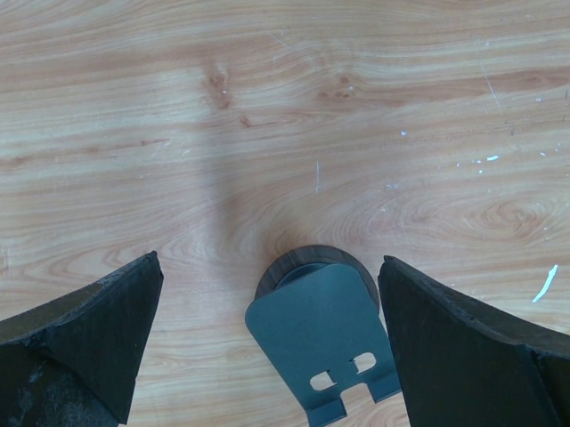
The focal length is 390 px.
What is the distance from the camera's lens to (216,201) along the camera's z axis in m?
0.284

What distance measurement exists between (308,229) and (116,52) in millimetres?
190

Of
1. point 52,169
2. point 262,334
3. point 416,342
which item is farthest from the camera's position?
point 52,169

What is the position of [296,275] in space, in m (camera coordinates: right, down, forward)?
(0.008, 0.044, 0.274)

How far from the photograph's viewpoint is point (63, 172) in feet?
0.910

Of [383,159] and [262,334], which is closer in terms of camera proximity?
[262,334]

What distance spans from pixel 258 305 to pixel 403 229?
14.0cm

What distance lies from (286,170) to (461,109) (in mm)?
137

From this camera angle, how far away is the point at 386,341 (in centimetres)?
23.0

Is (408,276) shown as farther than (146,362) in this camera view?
No

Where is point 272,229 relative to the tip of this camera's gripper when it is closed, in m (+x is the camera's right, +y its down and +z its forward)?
(-0.003, -0.007, 0.138)

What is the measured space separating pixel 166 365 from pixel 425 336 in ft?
0.786

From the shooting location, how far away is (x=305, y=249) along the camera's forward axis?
0.286 meters

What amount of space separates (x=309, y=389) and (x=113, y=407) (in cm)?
15.8

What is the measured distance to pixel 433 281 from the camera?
116 mm

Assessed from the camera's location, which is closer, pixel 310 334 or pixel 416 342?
pixel 416 342

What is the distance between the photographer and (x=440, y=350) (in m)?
0.098

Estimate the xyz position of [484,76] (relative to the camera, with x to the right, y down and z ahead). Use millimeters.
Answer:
(147, -101, 287)

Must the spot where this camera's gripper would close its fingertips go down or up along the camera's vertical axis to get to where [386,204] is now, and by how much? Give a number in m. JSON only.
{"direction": "up", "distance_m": 0.026}

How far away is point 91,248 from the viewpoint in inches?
11.11

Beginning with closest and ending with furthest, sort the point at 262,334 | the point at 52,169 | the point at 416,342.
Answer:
the point at 416,342
the point at 262,334
the point at 52,169

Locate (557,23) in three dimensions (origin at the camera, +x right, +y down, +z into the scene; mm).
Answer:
(200, -139, 286)

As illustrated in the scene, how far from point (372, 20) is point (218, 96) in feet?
0.409

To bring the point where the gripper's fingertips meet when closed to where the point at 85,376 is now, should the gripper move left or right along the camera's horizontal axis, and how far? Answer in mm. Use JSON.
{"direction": "left", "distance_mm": 39}

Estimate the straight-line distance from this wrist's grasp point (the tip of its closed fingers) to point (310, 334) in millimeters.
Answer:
87

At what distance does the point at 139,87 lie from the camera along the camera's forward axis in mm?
276

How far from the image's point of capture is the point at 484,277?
0.975ft
